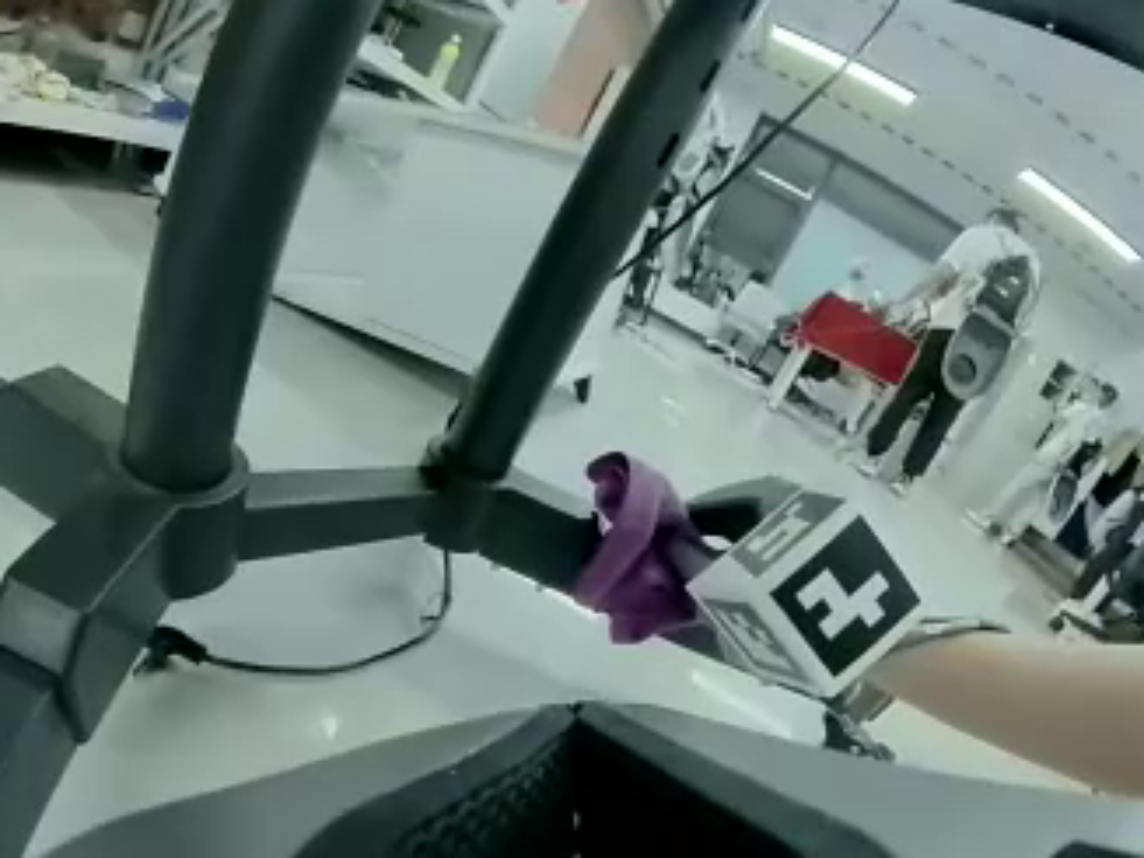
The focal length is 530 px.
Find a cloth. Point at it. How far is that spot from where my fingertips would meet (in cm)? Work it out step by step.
Where the fingertips would meet: pixel (599, 692), depth: about 11.0 cm
Cloth: pixel (641, 541), depth: about 35.0 cm
Forward = object depth - fingertip depth = 35.0 - 11.0 = 24.0 cm
Right of the fingertips: about 4.5 cm
Down from the fingertips: about 0.9 cm
Total distance = sqrt(forward^2 + right^2 + down^2) = sqrt(24.0^2 + 4.5^2 + 0.9^2) = 24.4 cm
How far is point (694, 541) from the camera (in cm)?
35.7
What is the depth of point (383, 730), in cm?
30.4
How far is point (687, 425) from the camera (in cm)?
151.4
